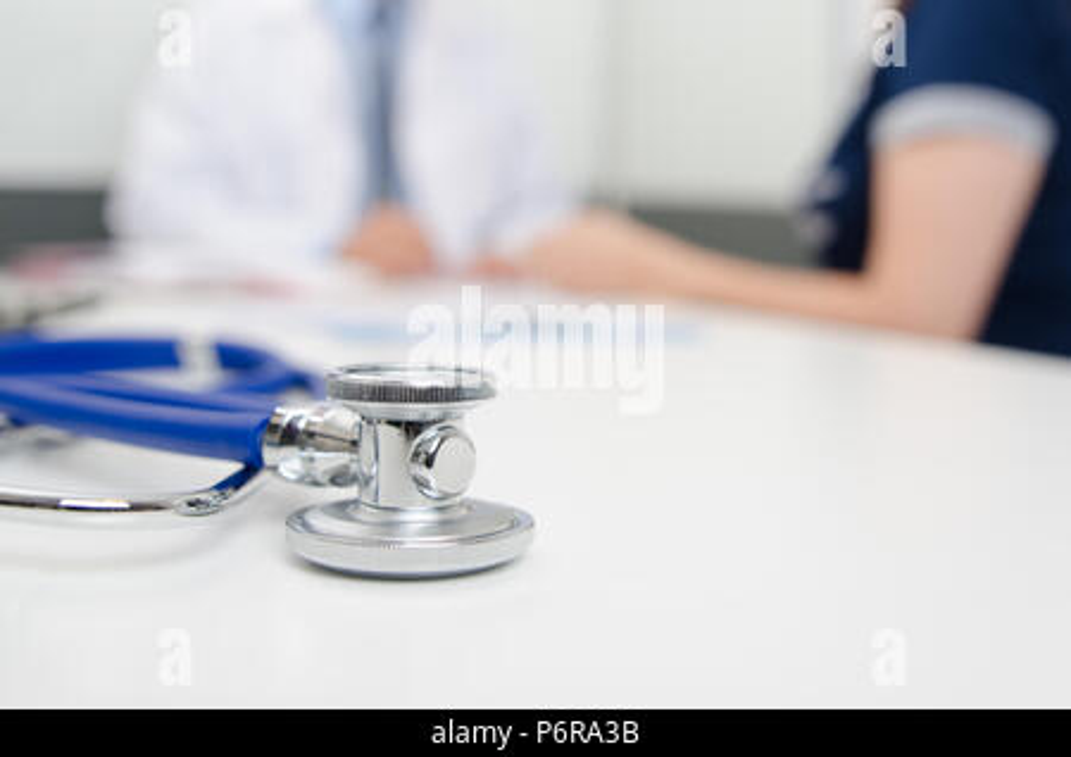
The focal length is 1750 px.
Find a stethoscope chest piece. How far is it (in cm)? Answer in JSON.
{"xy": [408, 479], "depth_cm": 32.0}
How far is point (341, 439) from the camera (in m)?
0.324
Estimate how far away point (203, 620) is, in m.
0.307
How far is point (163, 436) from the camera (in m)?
0.331
